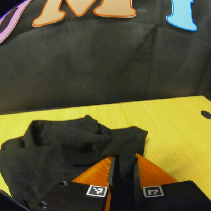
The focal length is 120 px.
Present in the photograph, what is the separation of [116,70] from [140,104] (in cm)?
15.8

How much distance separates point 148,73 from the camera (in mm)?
364

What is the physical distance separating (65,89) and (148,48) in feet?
1.030

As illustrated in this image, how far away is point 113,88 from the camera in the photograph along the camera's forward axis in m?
0.381

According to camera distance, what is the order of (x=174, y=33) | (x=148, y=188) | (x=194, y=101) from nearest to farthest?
(x=148, y=188)
(x=174, y=33)
(x=194, y=101)

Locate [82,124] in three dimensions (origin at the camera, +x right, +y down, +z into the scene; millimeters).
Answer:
(-59, 54, 281)

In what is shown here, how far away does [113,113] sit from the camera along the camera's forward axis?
0.344m

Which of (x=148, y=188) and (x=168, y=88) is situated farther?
(x=168, y=88)

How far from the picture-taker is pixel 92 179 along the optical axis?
7.9cm

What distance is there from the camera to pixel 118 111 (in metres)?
0.354

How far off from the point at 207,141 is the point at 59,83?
0.505 m

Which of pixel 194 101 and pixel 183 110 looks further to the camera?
pixel 194 101

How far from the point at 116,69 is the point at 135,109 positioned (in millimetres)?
161

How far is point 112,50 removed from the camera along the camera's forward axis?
1.012 feet

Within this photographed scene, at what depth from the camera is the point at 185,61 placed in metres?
0.336

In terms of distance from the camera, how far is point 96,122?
28.4 cm

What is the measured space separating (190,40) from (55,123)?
57.4 centimetres

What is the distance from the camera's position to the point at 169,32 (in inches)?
10.55

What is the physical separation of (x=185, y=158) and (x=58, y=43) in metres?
0.498

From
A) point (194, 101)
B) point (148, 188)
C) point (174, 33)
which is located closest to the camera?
point (148, 188)

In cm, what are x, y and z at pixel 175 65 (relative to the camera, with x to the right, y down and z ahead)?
(25.9, -18.0, 34.7)

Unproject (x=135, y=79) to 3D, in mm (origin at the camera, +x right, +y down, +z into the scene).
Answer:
(99, -100, 372)

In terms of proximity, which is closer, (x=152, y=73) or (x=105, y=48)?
(x=105, y=48)
